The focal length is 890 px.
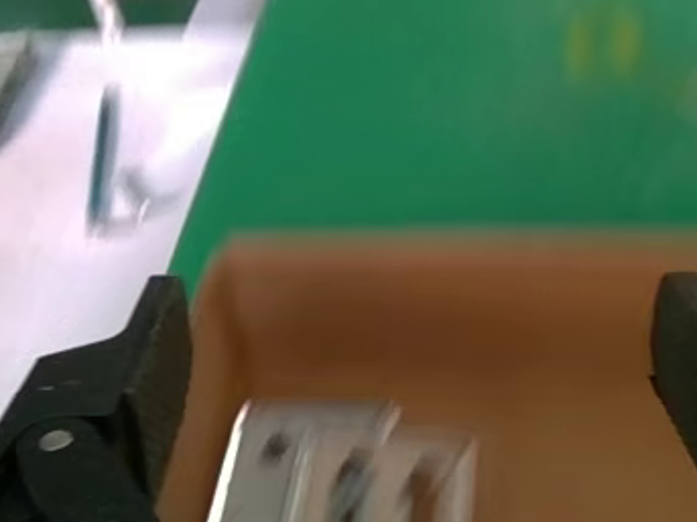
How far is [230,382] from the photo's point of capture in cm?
26.7

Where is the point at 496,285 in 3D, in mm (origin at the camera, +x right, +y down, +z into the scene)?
(41, 7, 247)

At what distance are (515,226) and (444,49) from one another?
0.113m

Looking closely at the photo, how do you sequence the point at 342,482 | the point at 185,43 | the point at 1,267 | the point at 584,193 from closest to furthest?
the point at 342,482, the point at 584,193, the point at 1,267, the point at 185,43

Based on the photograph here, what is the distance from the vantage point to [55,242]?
518 mm

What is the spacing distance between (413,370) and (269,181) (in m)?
0.110

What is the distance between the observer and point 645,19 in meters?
0.395

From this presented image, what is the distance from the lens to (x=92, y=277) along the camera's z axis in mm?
496

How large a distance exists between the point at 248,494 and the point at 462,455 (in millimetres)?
60

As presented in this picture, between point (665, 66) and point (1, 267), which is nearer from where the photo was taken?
point (665, 66)

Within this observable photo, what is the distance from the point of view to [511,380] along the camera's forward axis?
26.9cm

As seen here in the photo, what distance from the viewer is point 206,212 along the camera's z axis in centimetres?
33.9

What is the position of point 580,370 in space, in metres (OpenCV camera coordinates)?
(0.070, 0.033, 0.267)

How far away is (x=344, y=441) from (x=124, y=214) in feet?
1.043

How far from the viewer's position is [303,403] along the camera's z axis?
27.0 cm

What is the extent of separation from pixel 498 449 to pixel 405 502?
0.112 feet

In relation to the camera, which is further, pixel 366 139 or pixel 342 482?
pixel 366 139

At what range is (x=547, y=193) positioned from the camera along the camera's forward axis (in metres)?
0.326

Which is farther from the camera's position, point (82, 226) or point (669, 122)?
point (82, 226)

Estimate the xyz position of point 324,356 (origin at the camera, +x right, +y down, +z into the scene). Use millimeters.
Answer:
(-7, 30, 276)

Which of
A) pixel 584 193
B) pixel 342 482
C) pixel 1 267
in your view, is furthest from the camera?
pixel 1 267

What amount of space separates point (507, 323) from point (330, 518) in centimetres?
7.5

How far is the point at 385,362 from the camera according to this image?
0.274 m
